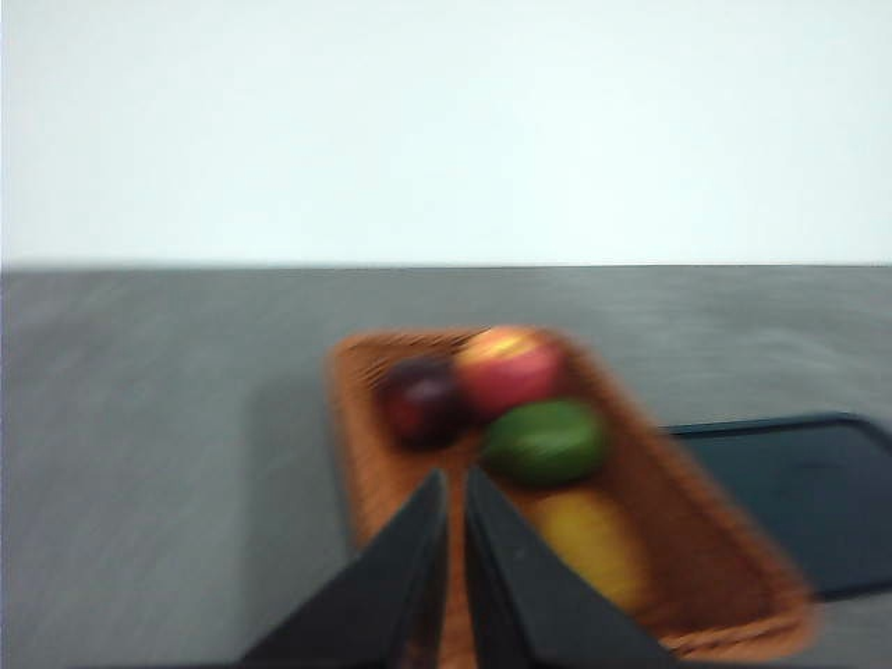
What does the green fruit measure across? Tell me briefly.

Something like 5.3 centimeters.

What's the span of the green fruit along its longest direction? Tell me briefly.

It's about 7.6 centimeters long.

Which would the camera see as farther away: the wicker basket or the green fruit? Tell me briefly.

The green fruit is deeper.

